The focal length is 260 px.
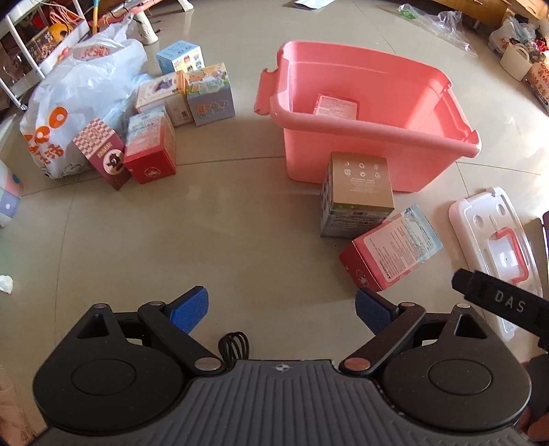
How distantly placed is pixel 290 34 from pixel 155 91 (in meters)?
0.452

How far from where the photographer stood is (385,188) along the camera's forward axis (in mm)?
265

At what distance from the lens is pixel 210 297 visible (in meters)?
0.330

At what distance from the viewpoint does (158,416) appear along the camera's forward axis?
39 millimetres

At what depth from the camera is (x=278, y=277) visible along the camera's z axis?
340 mm

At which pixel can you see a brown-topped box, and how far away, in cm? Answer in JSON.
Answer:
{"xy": [358, 194], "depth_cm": 26.2}

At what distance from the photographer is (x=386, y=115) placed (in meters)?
0.402

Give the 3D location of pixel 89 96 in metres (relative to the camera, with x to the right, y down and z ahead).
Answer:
(-0.328, -0.225, 0.298)

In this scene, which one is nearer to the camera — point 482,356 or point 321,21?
point 482,356

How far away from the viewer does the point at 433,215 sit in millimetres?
373

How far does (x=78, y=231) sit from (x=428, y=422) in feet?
1.711

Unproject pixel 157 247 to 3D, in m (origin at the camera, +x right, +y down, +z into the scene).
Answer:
(-0.187, 0.029, 0.354)

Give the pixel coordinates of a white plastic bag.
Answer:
(79, 86)

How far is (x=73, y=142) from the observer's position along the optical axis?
1.038ft

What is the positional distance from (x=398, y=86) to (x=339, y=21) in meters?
0.540

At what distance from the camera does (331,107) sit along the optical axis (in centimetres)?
35.3

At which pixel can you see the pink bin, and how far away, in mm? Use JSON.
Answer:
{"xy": [378, 137], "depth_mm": 241}

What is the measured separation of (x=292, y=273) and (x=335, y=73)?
1.031 ft

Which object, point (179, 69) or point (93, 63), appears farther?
point (179, 69)

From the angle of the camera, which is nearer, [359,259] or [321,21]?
[359,259]
